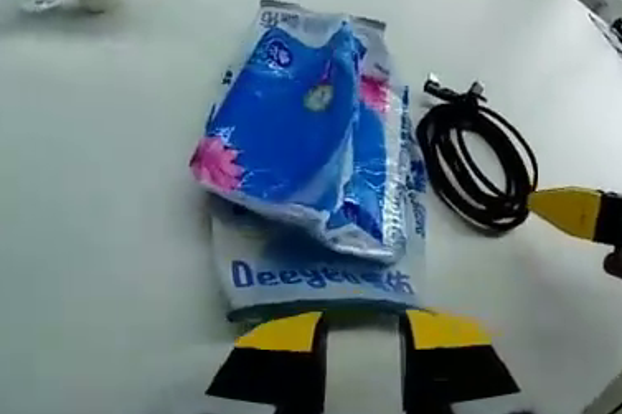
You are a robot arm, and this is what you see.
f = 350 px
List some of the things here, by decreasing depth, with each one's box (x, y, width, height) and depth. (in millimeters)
- coiled black cable: [416, 79, 122, 155]; 233 mm
- blue plastic package: [191, 2, 217, 260]; 164 mm

